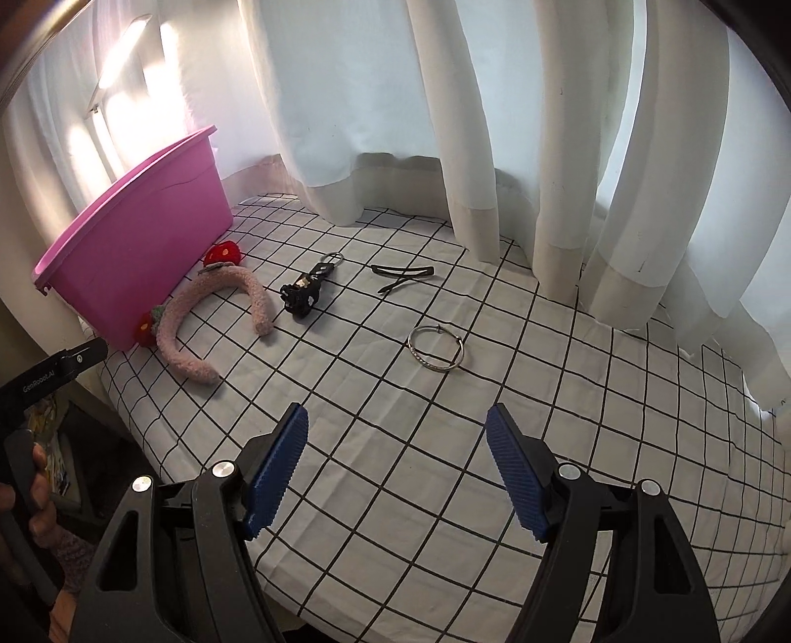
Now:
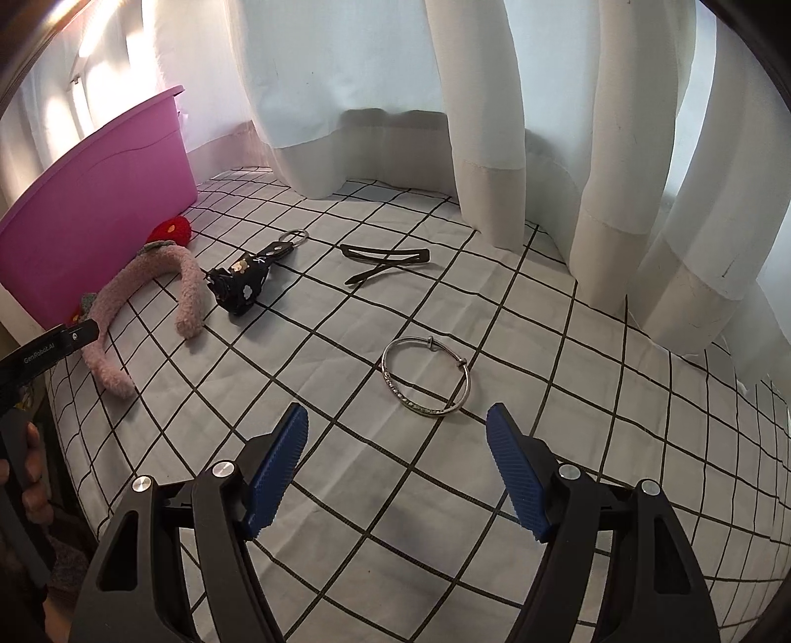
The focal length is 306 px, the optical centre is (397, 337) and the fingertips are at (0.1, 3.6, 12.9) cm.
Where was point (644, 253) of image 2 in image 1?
[585, 259]
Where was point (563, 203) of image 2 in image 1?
[528, 225]
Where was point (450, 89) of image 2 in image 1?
[442, 145]
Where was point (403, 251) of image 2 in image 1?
[415, 268]
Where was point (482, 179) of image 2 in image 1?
[468, 215]
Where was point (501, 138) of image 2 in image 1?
[478, 187]
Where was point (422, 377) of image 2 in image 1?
[434, 349]
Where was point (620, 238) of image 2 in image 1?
[561, 253]
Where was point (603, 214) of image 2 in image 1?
[548, 238]
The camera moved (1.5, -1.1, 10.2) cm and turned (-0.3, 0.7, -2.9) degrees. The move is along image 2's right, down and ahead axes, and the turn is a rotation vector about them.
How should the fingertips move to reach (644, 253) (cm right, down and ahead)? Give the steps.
In image 1: (585, 259)
Lens distortion: too large to triangulate
Depth ≈ 14.8 cm
Right of the camera ≈ 16.5 cm
Down from the camera ≈ -5.6 cm
From the fingertips = (right, down, depth) - fingertips = (16.5, -5.6, 14.8) - (0.1, 3.6, 12.9) = (16.4, -9.2, 1.9) cm
Would closing now pinch that exact spot? no
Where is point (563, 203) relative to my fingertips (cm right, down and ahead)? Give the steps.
In image 1: (528, 225)
Lens distortion: too large to triangulate
Depth ≈ 20.2 cm
Right of the camera ≈ 13.4 cm
Down from the camera ≈ -10.9 cm
From the fingertips = (right, down, depth) - fingertips = (13.4, -10.9, 20.2) - (0.1, 3.6, 12.9) = (13.3, -14.5, 7.3) cm
Would closing now pinch that exact spot? no
